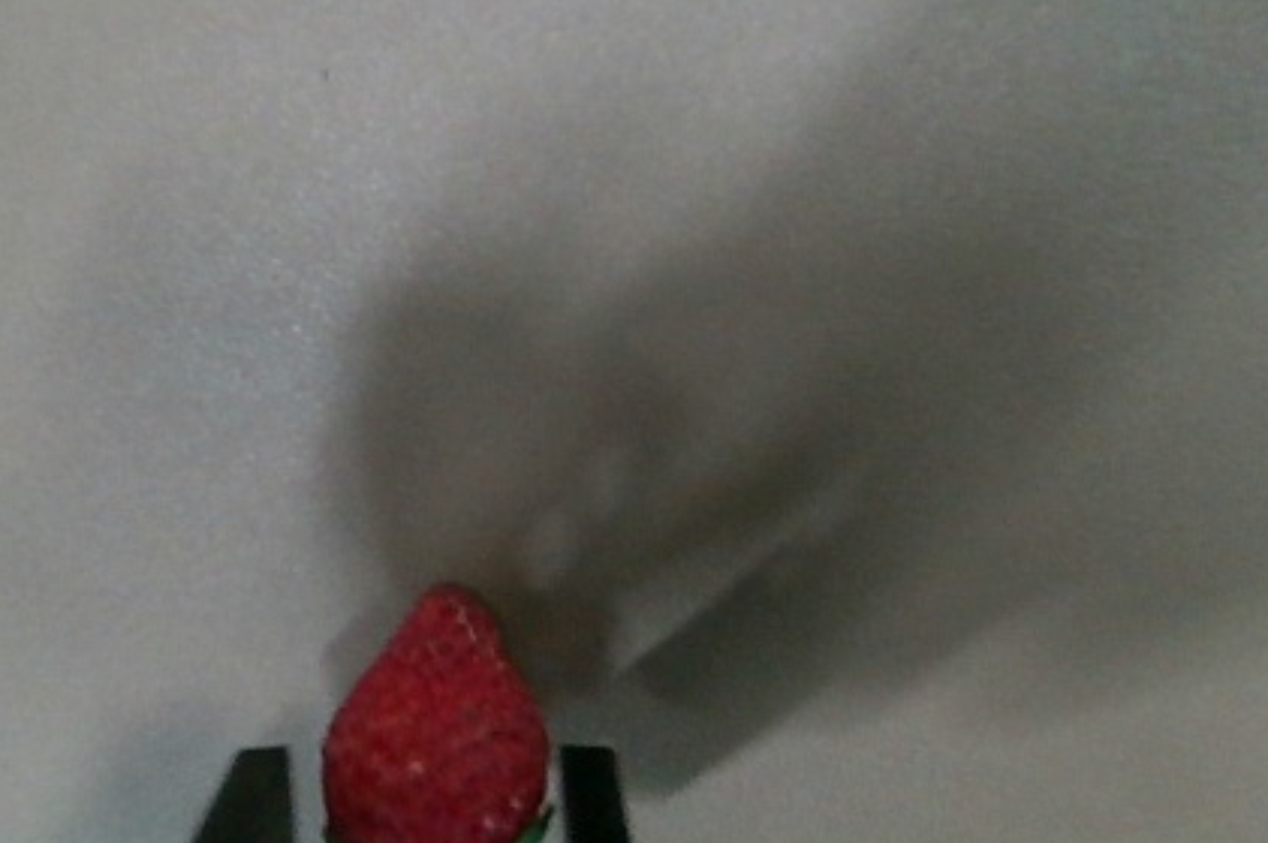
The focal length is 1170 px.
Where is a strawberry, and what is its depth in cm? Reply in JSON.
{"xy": [438, 742], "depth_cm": 13.2}
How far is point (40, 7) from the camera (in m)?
0.133
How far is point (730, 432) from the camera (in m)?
0.138
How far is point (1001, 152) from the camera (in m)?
0.121
